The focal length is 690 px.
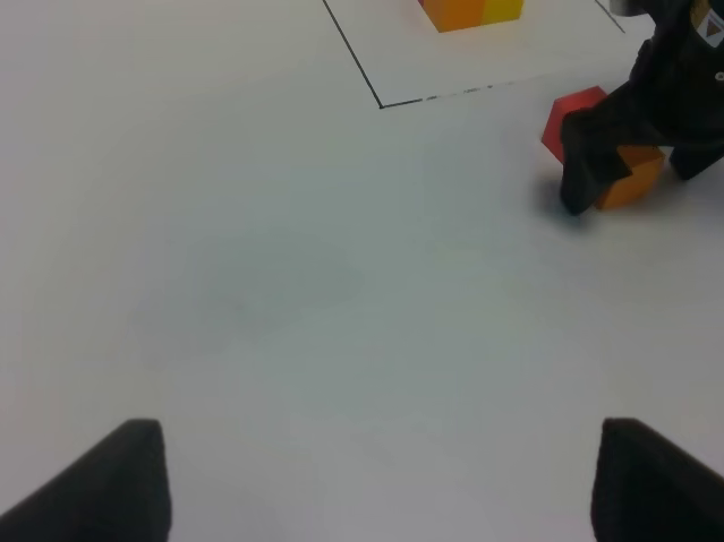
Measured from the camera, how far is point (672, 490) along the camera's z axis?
0.096 m

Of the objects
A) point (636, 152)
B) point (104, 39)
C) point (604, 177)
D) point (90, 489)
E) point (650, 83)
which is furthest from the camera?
point (104, 39)

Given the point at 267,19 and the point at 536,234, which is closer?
the point at 536,234

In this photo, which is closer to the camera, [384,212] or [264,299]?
[264,299]

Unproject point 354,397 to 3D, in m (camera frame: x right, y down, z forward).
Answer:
(-0.004, 0.071, 0.384)

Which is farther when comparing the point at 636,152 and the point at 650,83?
the point at 636,152

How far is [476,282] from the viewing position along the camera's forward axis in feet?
1.429

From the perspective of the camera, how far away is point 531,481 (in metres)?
0.357

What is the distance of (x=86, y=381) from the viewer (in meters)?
0.386

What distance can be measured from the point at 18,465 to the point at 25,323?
0.090m

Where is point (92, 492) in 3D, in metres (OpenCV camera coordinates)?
(-0.036, 0.030, 0.093)

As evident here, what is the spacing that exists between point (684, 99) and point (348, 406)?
247 mm

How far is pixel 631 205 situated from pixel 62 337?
1.240 ft

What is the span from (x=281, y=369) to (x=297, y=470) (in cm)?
6.1

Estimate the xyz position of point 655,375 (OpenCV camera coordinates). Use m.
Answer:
(0.169, 0.060, 0.397)

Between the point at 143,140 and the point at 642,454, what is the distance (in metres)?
0.466

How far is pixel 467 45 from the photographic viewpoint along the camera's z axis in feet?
1.935

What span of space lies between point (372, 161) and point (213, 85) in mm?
149

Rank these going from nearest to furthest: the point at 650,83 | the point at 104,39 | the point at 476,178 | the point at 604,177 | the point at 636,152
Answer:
1. the point at 650,83
2. the point at 604,177
3. the point at 636,152
4. the point at 476,178
5. the point at 104,39

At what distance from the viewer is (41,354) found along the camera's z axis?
1.298 ft

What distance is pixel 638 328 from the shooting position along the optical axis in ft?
1.366

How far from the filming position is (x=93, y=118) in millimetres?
520

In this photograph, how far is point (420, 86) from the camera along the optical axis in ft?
1.819
